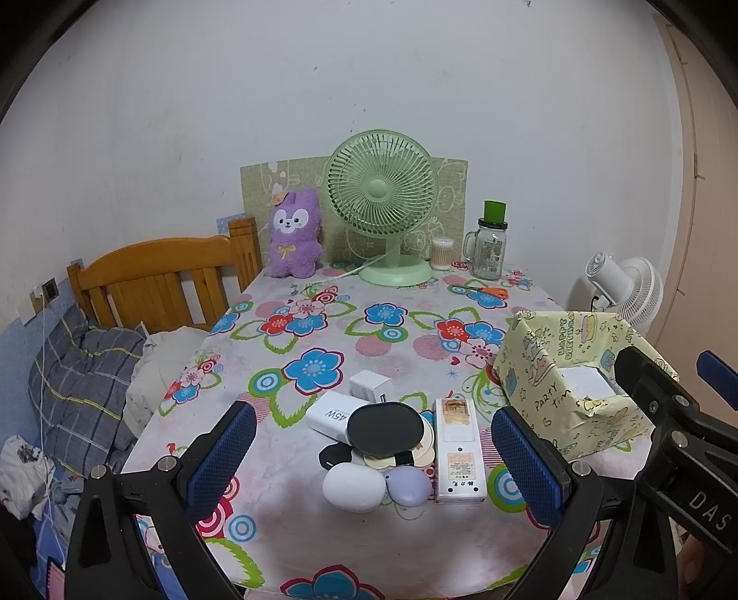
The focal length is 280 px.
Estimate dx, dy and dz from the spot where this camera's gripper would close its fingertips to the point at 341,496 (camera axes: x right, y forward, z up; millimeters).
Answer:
(-26, 76, -112)

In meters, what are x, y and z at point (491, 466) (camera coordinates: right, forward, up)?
(0.119, 0.238, -0.143)

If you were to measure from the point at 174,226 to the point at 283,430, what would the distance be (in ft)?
2.493

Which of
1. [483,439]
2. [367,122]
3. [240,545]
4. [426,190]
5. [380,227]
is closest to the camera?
[240,545]

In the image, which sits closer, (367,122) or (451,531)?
(451,531)

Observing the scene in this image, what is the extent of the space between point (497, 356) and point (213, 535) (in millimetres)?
375

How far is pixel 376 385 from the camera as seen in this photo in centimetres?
28.3

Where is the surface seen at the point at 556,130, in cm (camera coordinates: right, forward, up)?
(53.0, 54.7, 55.3)

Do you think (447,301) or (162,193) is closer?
(447,301)

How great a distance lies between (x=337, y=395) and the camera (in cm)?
29.4

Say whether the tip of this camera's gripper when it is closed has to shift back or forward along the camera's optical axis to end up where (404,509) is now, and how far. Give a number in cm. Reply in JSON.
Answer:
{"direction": "forward", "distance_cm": 7.8}

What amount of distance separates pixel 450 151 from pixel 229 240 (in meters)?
0.626

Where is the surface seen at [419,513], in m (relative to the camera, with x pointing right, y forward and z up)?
(0.041, 0.204, -0.166)

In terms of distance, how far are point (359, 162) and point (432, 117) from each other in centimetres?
30.8

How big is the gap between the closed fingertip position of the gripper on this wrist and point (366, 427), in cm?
13.4

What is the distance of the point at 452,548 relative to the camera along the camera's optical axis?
17.1 cm

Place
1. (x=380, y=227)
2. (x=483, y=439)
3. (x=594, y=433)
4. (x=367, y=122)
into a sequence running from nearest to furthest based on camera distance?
(x=594, y=433), (x=483, y=439), (x=380, y=227), (x=367, y=122)

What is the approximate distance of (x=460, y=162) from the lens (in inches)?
24.66

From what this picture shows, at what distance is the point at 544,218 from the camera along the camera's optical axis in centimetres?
69.0

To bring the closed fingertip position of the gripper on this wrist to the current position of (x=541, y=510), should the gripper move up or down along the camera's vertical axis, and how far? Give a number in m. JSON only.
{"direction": "down", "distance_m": 0.022}

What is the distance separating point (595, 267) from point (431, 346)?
0.641 metres

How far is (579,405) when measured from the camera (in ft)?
0.577

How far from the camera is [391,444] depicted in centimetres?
24.1

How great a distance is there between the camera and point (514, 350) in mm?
296

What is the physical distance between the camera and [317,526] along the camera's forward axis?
0.634ft

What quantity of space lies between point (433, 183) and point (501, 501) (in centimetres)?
49.5
